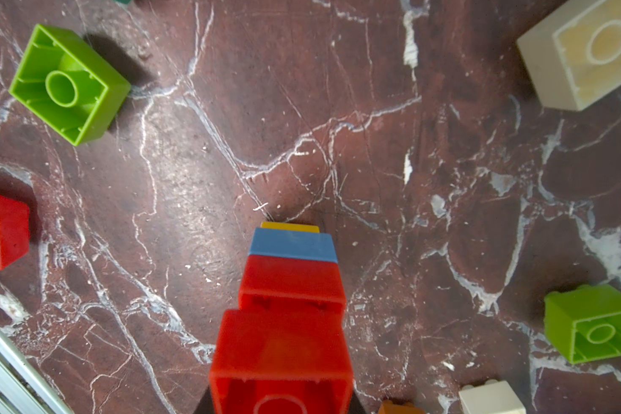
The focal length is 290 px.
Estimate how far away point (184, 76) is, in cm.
13.6
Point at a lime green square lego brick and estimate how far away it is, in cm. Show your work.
Location: (68, 85)
Edge pixels: (39, 117), (93, 50)
Span in the image = √((93 - 39)² + (117 - 50)²) = 86 px
Real span ≈ 3.6 cm
Depth = focal length · real span / span in the image = 290 · 3.6 / 86 = 12.1 cm
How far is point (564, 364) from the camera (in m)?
0.20
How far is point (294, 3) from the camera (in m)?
0.12
